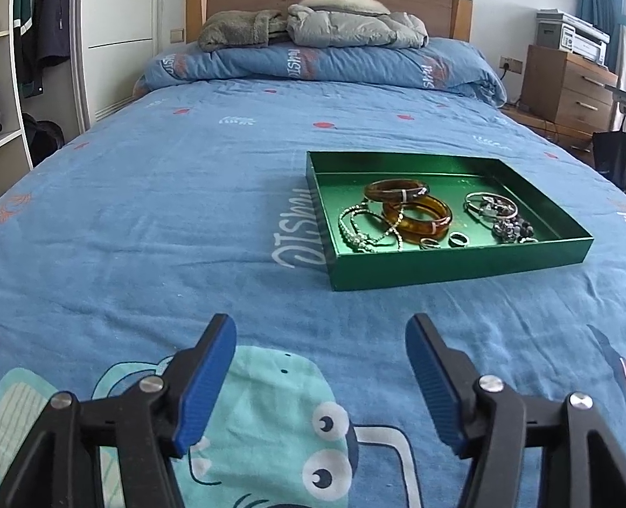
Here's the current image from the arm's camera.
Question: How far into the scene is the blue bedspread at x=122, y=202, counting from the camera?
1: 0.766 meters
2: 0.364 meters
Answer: 2

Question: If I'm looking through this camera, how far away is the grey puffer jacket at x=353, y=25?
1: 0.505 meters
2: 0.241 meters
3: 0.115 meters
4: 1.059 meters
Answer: 4

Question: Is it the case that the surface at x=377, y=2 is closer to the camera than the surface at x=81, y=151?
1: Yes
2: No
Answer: 2

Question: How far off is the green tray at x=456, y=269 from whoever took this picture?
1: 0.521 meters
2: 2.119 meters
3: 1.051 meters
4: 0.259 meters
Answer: 4

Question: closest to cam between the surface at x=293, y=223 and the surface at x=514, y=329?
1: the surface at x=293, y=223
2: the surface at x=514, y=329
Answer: 2

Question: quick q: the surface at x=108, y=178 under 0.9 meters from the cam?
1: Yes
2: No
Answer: 1

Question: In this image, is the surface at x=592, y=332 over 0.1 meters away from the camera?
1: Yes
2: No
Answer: 1

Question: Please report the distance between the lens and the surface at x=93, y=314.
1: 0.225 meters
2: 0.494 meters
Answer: 1

